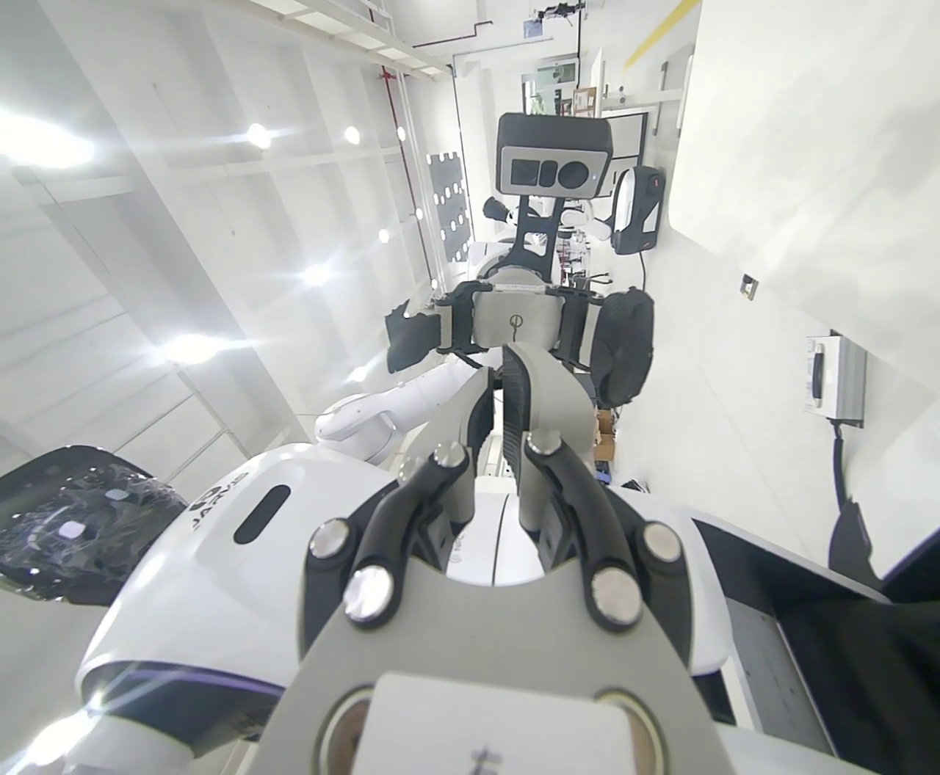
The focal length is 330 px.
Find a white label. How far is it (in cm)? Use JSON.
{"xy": [426, 725], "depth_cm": 4.5}
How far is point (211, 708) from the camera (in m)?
0.278
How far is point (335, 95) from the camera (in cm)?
498.9
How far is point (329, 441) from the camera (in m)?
0.535
